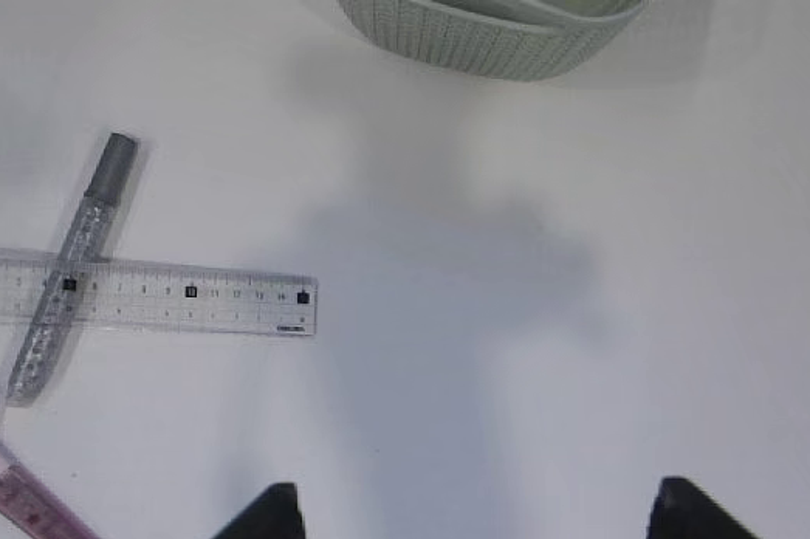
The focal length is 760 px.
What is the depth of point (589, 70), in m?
0.41
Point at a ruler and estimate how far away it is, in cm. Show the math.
Position in the image: (101, 293)
Opposite edges: (147, 328), (151, 264)
Size in the image = √((151 - 147)² + (328 - 264)²) = 64 px
Physical size ≈ 2.9 cm
Depth = focal length × physical size / size in the image = 760 × 2.9 / 64 = 34.4 cm
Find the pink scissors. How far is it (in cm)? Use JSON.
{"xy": [11, 488], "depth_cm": 33.6}
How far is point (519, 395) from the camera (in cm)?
38.6
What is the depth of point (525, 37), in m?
0.33
